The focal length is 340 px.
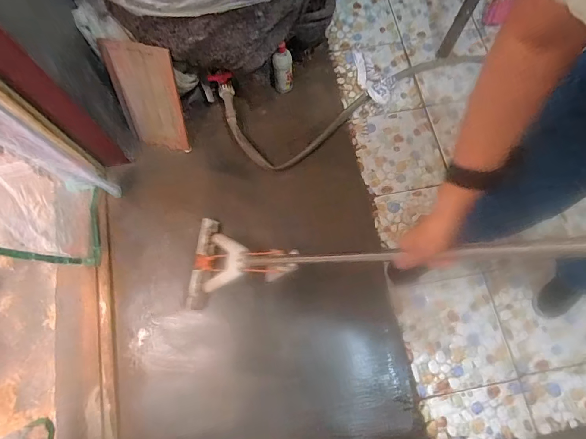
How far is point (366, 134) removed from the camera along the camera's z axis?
116.6 centimetres

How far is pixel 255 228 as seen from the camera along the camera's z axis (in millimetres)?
1056

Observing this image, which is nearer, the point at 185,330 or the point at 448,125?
the point at 185,330

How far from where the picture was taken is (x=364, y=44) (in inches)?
50.15

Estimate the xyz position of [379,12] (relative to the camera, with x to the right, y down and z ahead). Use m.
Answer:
(0.332, -0.794, 1.317)

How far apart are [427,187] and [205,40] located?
769mm

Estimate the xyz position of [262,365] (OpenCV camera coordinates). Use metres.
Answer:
(-0.084, 0.401, 0.941)

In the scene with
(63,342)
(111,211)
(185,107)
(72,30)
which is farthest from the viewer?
(185,107)

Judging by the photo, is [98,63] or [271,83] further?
[271,83]

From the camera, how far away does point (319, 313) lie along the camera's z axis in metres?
0.98

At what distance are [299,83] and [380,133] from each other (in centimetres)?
35.8

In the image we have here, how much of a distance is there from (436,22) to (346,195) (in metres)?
0.83

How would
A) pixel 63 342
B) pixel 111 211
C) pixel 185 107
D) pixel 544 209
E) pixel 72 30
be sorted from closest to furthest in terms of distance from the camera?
pixel 544 209
pixel 72 30
pixel 63 342
pixel 111 211
pixel 185 107

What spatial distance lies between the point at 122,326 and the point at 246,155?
2.095ft

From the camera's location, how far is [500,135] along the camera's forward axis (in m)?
0.38

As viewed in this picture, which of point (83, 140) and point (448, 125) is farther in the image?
point (448, 125)

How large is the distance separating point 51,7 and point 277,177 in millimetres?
700

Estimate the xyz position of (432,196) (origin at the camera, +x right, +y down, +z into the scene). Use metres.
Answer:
(0.436, -0.072, 1.074)

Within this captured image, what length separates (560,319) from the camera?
0.97 meters

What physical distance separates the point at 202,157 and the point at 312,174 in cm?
37.7

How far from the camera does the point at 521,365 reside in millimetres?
946

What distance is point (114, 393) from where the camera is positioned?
90.2cm

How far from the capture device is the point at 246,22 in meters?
0.84
